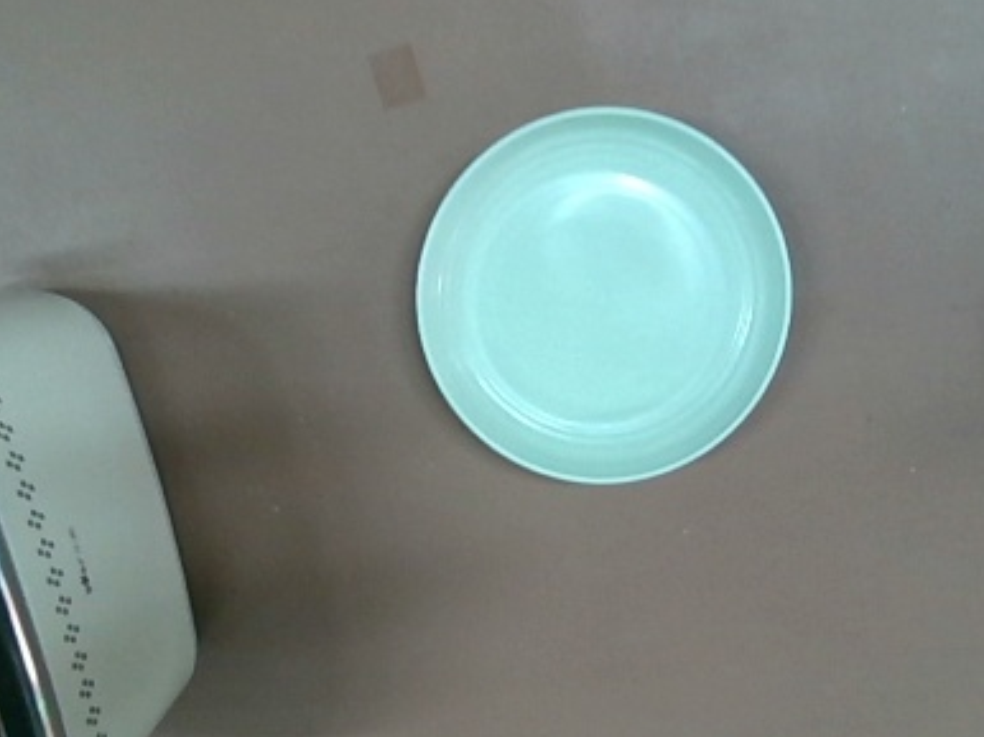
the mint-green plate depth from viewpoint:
54.0 centimeters
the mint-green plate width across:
20.1 centimeters
